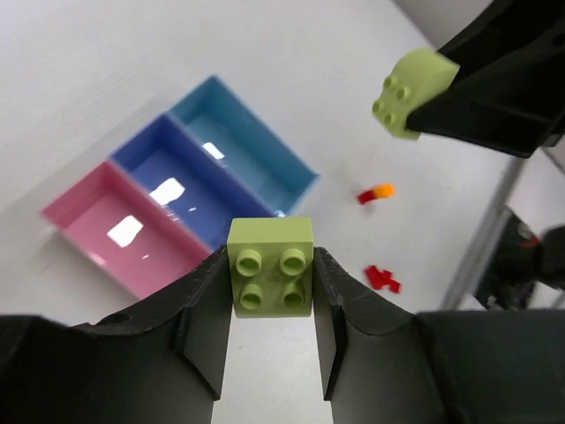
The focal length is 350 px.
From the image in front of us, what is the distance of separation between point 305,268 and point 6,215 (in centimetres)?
34.7

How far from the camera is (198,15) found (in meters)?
0.47

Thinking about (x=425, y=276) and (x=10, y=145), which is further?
(x=425, y=276)

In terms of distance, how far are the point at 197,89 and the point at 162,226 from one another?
0.15m

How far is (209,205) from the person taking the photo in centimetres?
41.4

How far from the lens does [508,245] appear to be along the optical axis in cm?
60.0

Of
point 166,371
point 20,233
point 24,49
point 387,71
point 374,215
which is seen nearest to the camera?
point 166,371

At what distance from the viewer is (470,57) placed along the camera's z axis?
0.729 feet

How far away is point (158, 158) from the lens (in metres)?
0.40

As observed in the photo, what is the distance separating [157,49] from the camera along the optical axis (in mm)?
435

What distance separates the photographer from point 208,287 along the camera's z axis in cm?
9.9

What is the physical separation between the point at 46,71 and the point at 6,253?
0.20m

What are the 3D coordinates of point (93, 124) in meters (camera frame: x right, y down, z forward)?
(-0.216, -0.104, 0.385)

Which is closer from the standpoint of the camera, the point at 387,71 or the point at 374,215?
the point at 374,215

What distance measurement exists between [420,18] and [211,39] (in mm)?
455

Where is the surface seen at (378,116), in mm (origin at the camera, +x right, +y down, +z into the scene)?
(62, -67, 229)

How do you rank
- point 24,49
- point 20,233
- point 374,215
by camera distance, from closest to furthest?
1. point 20,233
2. point 24,49
3. point 374,215

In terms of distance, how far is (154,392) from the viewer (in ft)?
0.21

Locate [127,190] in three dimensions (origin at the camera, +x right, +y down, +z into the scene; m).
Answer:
(-0.155, -0.026, 0.339)

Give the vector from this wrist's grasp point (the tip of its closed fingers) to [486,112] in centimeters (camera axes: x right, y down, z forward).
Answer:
(12.8, -7.9, 5.7)

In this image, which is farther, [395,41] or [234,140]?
[395,41]

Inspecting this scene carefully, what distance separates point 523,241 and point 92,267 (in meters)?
0.68

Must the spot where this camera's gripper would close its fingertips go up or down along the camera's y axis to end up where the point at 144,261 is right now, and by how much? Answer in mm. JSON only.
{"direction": "down", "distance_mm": 31}

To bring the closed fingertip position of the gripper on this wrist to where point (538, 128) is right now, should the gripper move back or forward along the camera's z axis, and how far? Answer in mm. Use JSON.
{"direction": "forward", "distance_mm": 59}

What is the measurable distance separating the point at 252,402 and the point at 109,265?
21.7 centimetres

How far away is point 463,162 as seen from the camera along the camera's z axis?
62.1cm

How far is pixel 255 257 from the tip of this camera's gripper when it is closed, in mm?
25
